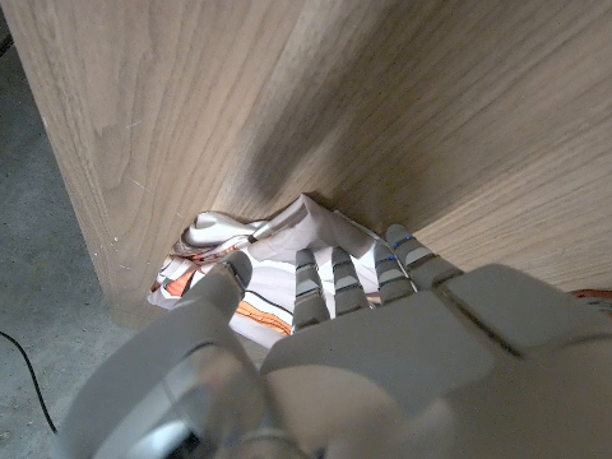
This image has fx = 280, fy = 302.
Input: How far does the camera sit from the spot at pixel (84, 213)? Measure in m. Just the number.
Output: 0.271
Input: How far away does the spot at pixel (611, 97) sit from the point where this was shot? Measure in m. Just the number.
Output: 0.110
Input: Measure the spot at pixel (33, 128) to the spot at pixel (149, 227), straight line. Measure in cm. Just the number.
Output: 103.5
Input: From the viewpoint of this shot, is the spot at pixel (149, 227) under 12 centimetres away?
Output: no
